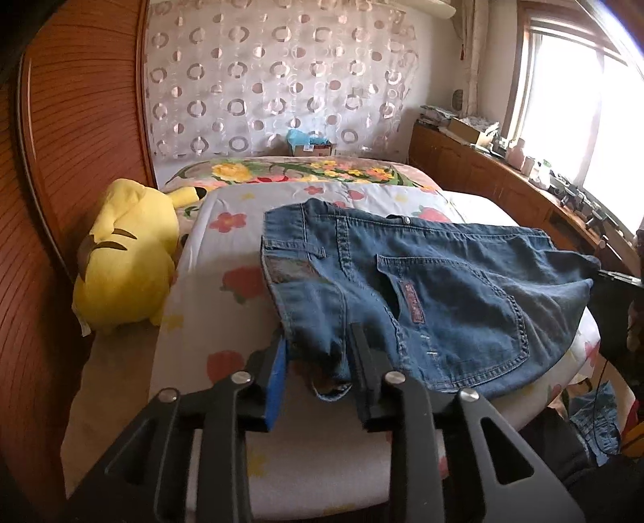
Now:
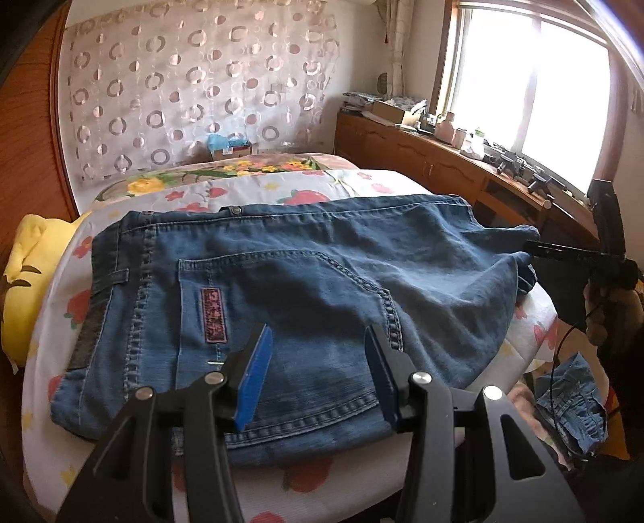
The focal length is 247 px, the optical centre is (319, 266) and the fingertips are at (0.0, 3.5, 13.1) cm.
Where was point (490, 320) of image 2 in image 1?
[570, 323]
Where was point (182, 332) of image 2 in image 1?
[397, 313]
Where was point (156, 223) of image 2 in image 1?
[345, 216]
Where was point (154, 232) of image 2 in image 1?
[345, 224]
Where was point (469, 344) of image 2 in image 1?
[559, 336]
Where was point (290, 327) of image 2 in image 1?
[461, 317]
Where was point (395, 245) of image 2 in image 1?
[505, 265]
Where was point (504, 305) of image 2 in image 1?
[577, 316]
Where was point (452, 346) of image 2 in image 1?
[552, 335]
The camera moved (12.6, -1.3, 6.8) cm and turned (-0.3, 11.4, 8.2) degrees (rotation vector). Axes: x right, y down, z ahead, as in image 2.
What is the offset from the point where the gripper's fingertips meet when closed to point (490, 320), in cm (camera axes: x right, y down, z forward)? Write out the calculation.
Match in image 1: (570, 323)
Lens distortion: too large to triangulate
Depth by eye ~ 17.3 cm
Right of the camera ~ 14.8 cm
Down from the camera ~ 4.7 cm
From the fingertips = (right, down, depth) - fingertips = (14.8, 4.7, 17.3) - (0.0, 3.5, 13.1) = (14.8, 1.2, 4.2) cm
Between the fingers? no
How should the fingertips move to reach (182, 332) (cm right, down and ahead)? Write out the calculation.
Match in image 1: (397, 313)
Lens distortion: too large to triangulate
Depth by eye ~ 14.8 cm
Right of the camera ~ -9.5 cm
Down from the camera ~ 4.6 cm
From the fingertips = (right, down, depth) - fingertips = (-9.5, 4.6, 14.8) - (0.0, 3.5, 13.1) = (-9.5, 1.1, 1.7) cm
Between the fingers? no
